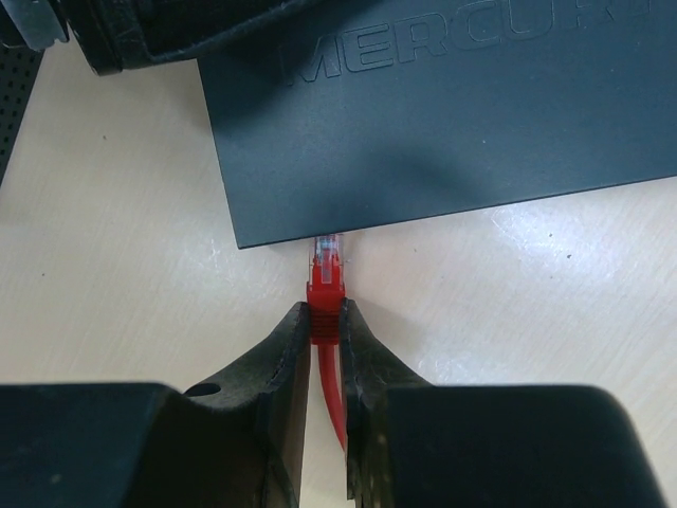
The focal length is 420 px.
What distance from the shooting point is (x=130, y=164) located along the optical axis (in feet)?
0.48

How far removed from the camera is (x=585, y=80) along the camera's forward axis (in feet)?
0.35

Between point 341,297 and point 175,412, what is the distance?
104mm

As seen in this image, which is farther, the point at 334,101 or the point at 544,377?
the point at 544,377

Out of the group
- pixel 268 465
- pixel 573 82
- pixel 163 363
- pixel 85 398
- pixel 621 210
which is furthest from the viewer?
pixel 163 363

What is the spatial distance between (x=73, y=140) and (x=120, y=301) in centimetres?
6.0

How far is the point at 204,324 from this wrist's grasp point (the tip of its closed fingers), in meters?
0.05

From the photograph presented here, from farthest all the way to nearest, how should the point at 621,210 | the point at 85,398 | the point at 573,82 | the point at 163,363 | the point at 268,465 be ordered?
1. the point at 163,363
2. the point at 621,210
3. the point at 573,82
4. the point at 268,465
5. the point at 85,398

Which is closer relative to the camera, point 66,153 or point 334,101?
point 334,101

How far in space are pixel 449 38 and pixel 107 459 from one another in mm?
115

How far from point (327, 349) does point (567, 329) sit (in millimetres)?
86

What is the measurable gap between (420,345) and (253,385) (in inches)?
3.47

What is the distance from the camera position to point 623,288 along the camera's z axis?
14.4 cm

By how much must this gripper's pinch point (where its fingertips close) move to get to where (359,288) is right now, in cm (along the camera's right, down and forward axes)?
(1.2, -0.8, 0.1)

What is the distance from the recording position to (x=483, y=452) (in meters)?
0.03

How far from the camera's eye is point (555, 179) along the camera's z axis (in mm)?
114

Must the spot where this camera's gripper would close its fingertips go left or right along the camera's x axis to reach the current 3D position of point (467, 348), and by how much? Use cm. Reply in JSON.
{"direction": "right", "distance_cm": 5.1}

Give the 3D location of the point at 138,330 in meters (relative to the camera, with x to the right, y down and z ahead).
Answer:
(-0.077, 0.028, 0.158)

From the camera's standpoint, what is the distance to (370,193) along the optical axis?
11.8 cm

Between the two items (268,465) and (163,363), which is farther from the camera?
(163,363)

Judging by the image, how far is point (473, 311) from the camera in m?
0.15

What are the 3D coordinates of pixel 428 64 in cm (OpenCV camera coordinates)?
(2.3, -5.1, 11.0)

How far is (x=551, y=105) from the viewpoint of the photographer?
110 mm

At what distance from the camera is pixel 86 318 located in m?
0.16

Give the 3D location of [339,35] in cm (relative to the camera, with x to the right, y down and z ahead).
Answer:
(0.0, -5.8, 11.0)

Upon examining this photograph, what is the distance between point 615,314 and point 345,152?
0.367ft

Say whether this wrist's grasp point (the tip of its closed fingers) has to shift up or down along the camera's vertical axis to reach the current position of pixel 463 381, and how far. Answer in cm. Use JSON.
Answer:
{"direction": "down", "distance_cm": 2.7}
